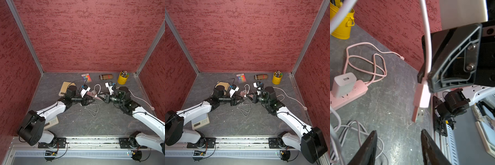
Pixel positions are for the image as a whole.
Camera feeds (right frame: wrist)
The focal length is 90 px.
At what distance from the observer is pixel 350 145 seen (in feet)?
0.67

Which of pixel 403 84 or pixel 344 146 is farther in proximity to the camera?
pixel 403 84

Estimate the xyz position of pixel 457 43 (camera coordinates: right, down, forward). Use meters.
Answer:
(0.043, -0.035, 0.097)

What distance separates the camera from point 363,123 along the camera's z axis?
0.818 feet

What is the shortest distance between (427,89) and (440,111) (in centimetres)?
41.1

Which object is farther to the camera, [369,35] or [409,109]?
[369,35]

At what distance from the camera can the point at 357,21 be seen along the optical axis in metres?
0.60

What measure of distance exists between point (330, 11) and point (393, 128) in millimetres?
471

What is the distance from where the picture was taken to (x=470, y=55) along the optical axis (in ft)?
0.38

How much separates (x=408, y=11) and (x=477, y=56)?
0.57 metres

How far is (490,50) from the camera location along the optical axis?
0.386 feet

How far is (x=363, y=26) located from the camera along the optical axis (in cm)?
61.2

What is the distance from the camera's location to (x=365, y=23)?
60.1 centimetres

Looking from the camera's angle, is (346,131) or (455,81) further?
(346,131)

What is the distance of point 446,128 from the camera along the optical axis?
0.45 metres

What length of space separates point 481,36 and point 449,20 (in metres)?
0.04

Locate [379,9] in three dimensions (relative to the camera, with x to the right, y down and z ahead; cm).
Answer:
(-21.0, -42.8, 55.0)
